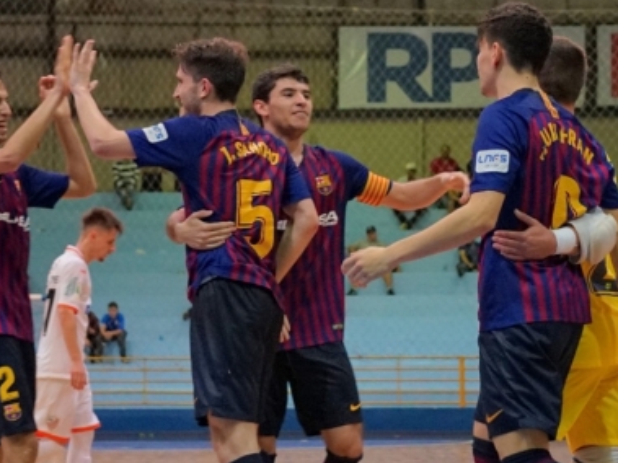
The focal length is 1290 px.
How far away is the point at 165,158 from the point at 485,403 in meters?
1.48

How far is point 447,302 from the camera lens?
71.9 ft

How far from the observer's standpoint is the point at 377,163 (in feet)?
82.8

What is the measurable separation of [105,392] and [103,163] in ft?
20.5

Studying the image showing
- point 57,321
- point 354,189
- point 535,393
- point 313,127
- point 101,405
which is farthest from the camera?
point 313,127

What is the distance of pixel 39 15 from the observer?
2572 centimetres

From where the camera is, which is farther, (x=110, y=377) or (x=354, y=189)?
(x=110, y=377)

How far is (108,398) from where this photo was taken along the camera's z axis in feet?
65.2

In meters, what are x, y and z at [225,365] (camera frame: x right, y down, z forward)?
(-0.29, 0.47, 4.53)

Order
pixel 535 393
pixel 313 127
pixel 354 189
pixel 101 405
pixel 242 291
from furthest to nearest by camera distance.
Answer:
pixel 313 127 → pixel 101 405 → pixel 354 189 → pixel 242 291 → pixel 535 393

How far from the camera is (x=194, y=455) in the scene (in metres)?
14.4

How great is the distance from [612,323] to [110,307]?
16.9 meters

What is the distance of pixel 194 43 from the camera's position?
16.3 ft

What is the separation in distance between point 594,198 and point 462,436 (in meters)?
14.4

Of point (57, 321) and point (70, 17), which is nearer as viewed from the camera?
point (57, 321)

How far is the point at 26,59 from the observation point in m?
26.0

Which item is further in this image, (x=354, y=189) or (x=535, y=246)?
(x=354, y=189)

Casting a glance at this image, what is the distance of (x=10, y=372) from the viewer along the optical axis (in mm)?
5044

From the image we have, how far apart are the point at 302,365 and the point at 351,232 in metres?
18.1

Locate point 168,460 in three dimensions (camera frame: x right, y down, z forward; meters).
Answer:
(-1.49, 2.44, 13.82)

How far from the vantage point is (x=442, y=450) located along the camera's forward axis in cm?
1511

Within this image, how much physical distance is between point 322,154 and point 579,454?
1956 millimetres

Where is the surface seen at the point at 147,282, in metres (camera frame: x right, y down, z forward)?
(-2.80, 0.89, 22.56)
